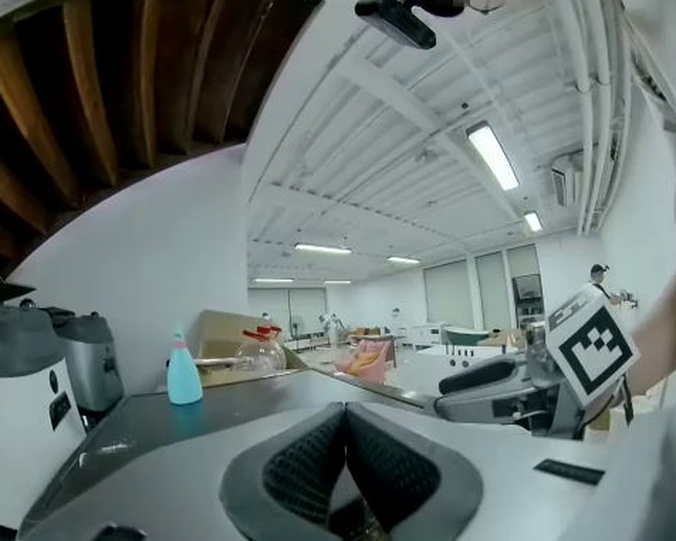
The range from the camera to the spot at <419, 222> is 3.799 meters.
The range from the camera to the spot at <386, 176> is 2.485 meters.
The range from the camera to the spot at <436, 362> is 2.990 meters.
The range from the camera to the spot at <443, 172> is 2.368 meters.
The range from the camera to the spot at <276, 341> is 0.955 meters.
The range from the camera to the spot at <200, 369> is 0.702 meters.
